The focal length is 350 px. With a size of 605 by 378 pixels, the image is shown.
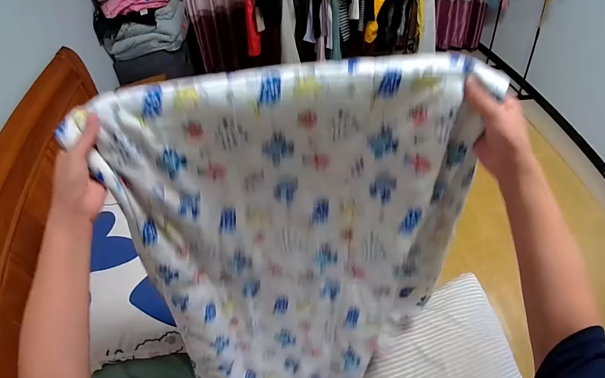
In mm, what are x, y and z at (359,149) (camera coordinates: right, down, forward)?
(71, -49, 431)

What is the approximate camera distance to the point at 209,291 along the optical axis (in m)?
0.53

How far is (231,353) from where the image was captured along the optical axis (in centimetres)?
59.0

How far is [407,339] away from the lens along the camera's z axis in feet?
2.48

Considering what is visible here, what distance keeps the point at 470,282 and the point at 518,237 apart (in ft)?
2.17

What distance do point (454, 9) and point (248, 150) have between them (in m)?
3.16

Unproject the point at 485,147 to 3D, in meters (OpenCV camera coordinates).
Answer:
(0.207, -0.048, 0.352)

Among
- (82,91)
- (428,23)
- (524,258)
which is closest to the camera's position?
(524,258)

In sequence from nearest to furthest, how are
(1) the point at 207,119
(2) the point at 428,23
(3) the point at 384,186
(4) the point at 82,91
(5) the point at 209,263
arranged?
(1) the point at 207,119 < (3) the point at 384,186 < (5) the point at 209,263 < (4) the point at 82,91 < (2) the point at 428,23

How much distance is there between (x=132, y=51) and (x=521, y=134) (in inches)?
84.70

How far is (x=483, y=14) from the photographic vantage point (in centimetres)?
264.8

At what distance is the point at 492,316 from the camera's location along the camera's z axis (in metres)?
0.84

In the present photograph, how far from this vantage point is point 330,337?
0.57 meters

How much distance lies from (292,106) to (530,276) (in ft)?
1.06

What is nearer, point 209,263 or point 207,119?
point 207,119

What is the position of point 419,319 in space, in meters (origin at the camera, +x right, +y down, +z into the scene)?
(0.292, 0.328, 0.790)

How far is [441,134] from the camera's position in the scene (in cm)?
38.4

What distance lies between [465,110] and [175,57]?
2.06 m

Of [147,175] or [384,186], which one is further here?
[384,186]

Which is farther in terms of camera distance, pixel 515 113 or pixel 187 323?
pixel 187 323

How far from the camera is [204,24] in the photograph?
7.756ft

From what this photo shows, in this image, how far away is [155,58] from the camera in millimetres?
1935

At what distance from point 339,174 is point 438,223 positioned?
21.2 cm
